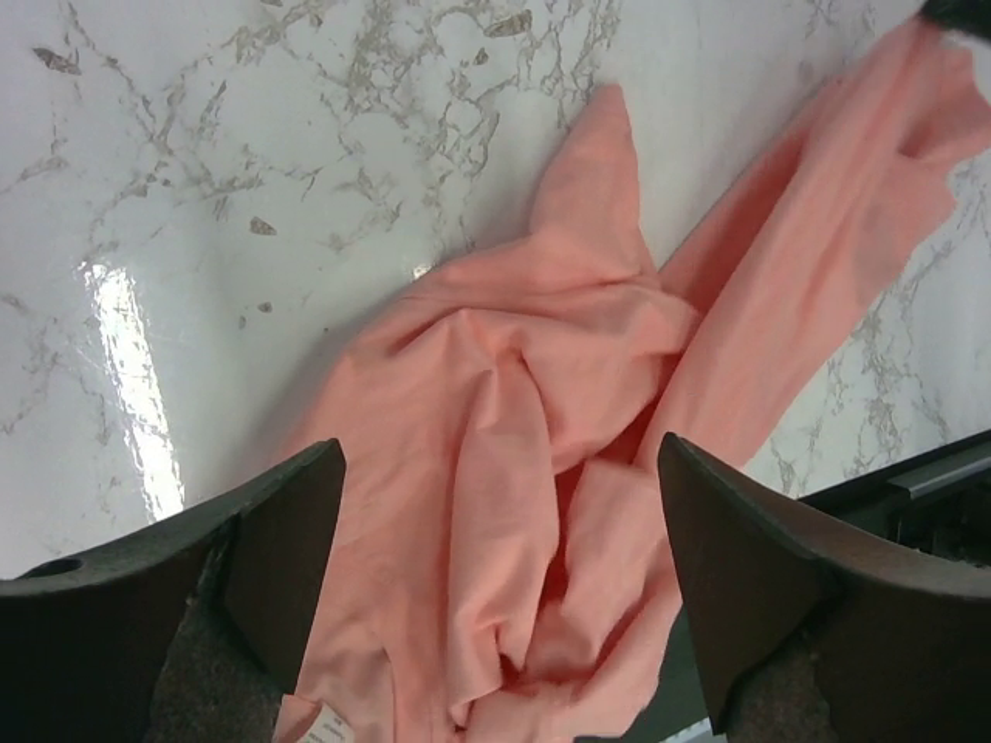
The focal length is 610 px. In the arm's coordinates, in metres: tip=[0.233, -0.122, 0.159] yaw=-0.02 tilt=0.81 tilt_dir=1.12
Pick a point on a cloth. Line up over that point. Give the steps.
Cloth: pixel (500, 602)
Spot straight below the gripper: (381, 374)
Error right in the image ~ 0.048 m
Error up in the image ~ -0.112 m
Image right, in the arm's axes = (cos(yaw), sin(yaw)) = (cos(-0.02), sin(-0.02)) = (1.000, -0.020)
Image up, in the arm's axes = (-sin(yaw), cos(yaw)) = (0.020, 1.000)
Move = error right * image right + error up * image up = 0.048 * (1.000, -0.020) + (-0.112) * (0.020, 1.000) = (0.046, -0.113) m
Target = tip + move = (0.233, -0.122) + (0.046, -0.113) = (0.279, -0.235) m
Length of the move = sqrt(0.046**2 + (-0.113)**2) = 0.122 m
Lined up already (within 0.02 m)? 0.122 >= 0.02, so no
